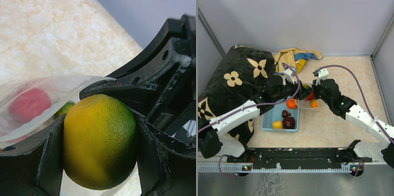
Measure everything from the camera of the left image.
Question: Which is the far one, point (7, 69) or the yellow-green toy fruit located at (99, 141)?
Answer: point (7, 69)

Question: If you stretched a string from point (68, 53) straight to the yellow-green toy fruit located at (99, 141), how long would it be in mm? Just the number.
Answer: 410

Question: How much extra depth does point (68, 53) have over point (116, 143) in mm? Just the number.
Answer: 367

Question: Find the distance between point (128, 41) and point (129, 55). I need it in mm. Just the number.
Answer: 71

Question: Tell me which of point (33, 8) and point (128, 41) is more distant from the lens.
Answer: point (128, 41)

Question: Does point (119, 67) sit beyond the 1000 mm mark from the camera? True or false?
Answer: False

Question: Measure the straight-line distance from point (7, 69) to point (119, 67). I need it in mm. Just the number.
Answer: 327

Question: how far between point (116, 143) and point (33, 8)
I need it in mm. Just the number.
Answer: 526

